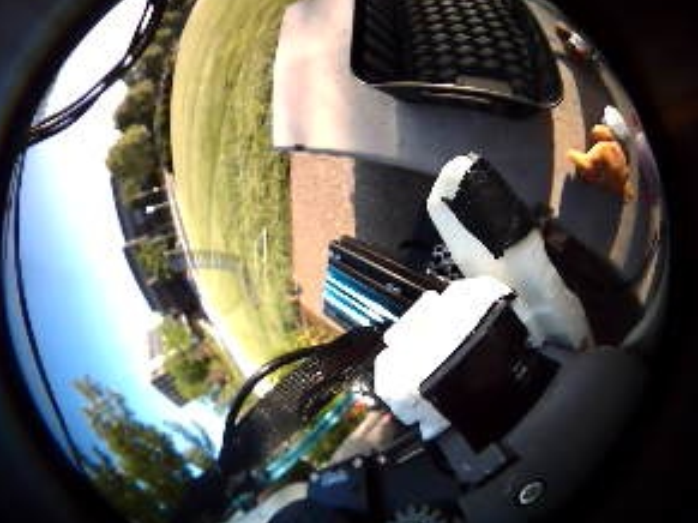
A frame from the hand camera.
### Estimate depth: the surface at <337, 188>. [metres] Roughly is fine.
1.1 metres

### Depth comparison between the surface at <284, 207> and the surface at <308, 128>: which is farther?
the surface at <284, 207>

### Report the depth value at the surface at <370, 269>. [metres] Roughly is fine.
0.3 metres

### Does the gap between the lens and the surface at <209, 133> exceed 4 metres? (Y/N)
N

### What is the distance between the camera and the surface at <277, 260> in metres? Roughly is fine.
2.0 metres

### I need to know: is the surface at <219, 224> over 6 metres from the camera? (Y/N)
N

